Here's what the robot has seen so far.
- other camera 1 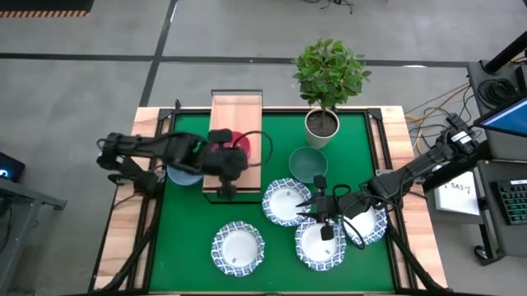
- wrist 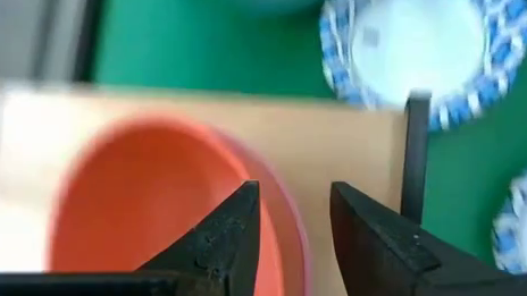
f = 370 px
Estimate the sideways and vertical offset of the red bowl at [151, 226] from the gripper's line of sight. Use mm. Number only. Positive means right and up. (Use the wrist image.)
-86, -91
